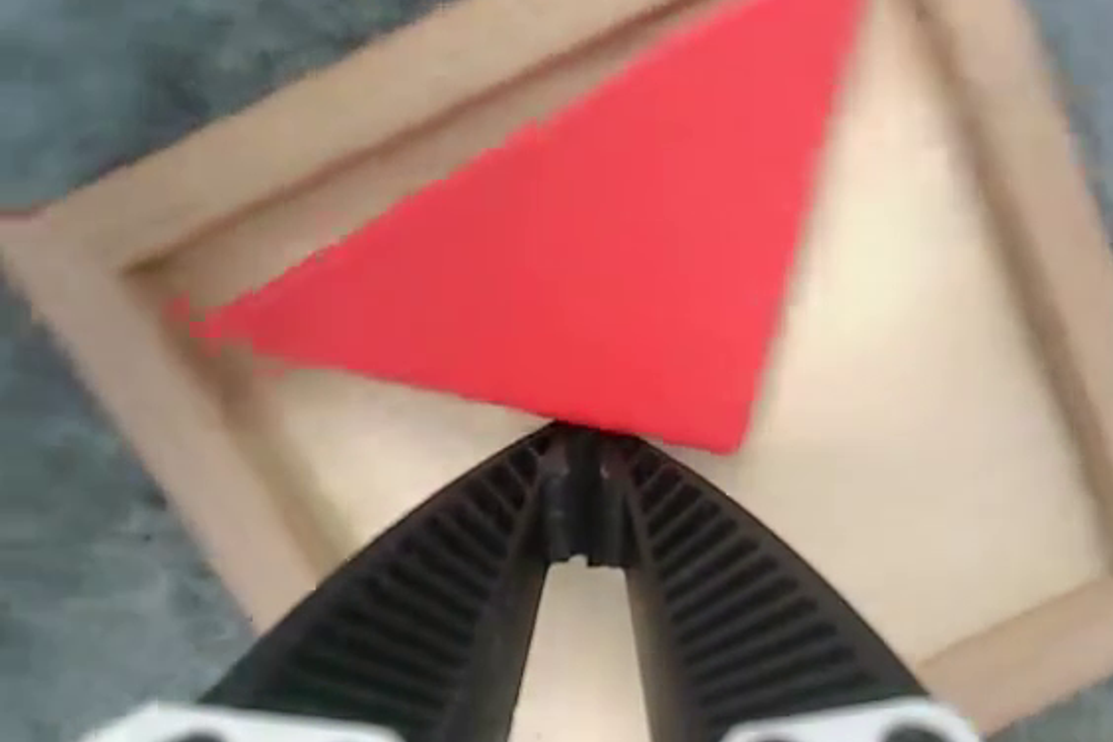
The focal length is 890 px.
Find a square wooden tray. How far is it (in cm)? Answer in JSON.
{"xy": [1029, 190], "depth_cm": 12.2}
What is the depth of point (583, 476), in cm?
11.8
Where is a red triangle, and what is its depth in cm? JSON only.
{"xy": [575, 275], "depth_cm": 11.5}
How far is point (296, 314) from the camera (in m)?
0.110
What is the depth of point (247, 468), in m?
0.114
